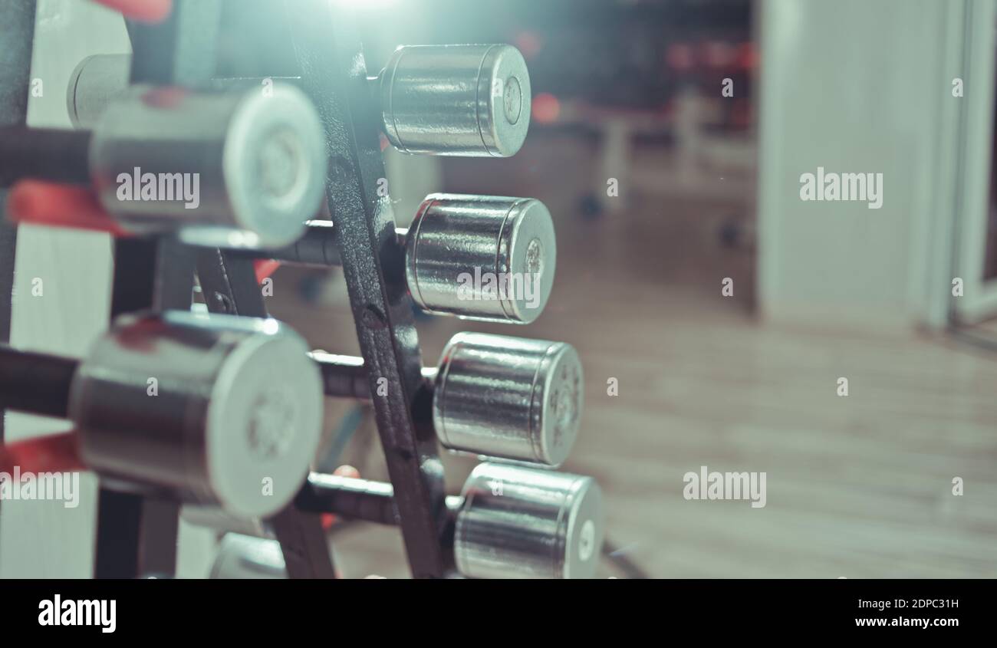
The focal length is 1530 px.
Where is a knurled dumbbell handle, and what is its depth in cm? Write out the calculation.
Pixel: (356, 498)
Endpoints: (300, 492), (459, 508)
Apparent size = sqrt((459 - 300)^2 + (508 - 492)^2) = 160 px
Actual size ≈ 8.8 cm
Depth = focal length * actual size / apparent size = 1530 * 8.8 / 160 = 84.2 cm
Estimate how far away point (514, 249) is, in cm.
74.1
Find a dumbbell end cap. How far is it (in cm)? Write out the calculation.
Pixel: (262, 421)
Endpoints: (248, 517), (276, 321)
Apparent size = sqrt((276 - 248)^2 + (517 - 321)^2) = 198 px
Actual size ≈ 7.7 cm
Depth = focal length * actual size / apparent size = 1530 * 7.7 / 198 = 59.5 cm
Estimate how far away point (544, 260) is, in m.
0.774
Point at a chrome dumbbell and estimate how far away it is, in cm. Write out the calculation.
Pixel: (402, 93)
Endpoints: (70, 85), (529, 100)
Apparent size = sqrt((529 - 70)^2 + (100 - 85)^2) = 459 px
Actual size ≈ 22.5 cm
Depth = focal length * actual size / apparent size = 1530 * 22.5 / 459 = 75.0 cm
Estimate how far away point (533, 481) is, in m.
0.804
